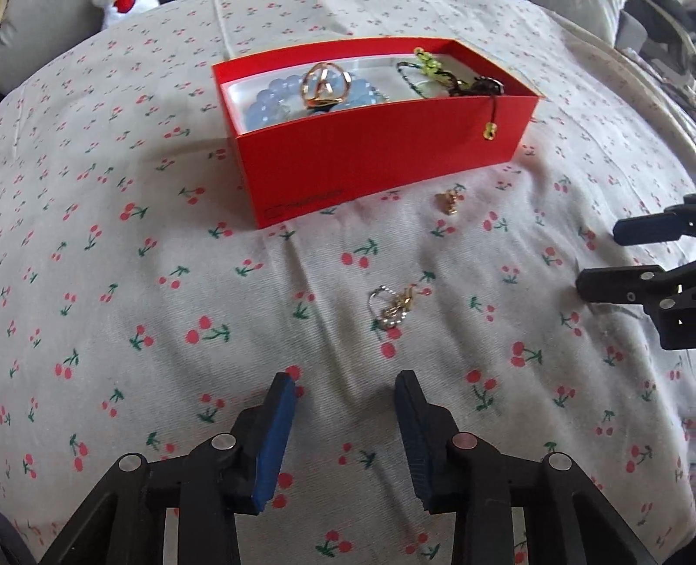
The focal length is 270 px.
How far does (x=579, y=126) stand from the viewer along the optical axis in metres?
0.225

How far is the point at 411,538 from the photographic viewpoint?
0.090 metres

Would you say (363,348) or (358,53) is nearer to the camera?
(363,348)

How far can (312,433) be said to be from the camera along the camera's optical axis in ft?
0.366

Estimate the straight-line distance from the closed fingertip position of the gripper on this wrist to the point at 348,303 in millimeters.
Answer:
31

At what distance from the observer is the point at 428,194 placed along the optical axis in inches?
6.72

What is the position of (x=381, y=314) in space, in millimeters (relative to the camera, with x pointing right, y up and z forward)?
(14, -10, 138)

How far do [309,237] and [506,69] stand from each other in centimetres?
32.0

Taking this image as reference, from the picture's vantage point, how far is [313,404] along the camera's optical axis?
0.117 metres

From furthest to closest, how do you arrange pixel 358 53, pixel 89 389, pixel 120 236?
1. pixel 358 53
2. pixel 120 236
3. pixel 89 389

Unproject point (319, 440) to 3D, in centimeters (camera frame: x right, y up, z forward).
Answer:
(-1.1, -5.6, 11.0)

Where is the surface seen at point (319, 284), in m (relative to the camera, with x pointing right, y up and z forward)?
(-0.013, 0.004, 0.141)

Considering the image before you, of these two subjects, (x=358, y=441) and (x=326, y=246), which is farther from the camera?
(x=326, y=246)

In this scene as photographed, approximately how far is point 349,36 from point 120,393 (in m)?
0.367

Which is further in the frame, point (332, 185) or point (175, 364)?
point (332, 185)

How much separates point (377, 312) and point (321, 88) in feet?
0.380

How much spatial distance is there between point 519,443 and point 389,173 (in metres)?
0.145

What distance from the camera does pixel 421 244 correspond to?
15.6cm

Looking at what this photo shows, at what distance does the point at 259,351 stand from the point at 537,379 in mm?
123

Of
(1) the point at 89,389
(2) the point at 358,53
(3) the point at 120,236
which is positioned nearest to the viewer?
(1) the point at 89,389

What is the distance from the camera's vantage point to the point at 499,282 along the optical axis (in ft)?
0.486

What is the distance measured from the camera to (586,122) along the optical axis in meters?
0.232

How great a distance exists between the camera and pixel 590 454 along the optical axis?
100mm

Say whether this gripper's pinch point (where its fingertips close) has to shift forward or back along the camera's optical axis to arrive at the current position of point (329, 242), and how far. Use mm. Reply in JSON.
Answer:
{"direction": "forward", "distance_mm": 22}

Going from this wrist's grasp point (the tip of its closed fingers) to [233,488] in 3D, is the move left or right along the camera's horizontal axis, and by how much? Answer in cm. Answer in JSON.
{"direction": "left", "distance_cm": 2.7}

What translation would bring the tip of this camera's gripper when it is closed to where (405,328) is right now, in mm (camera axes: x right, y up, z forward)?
(25, 19, 5)

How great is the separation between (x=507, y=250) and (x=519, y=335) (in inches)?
1.95
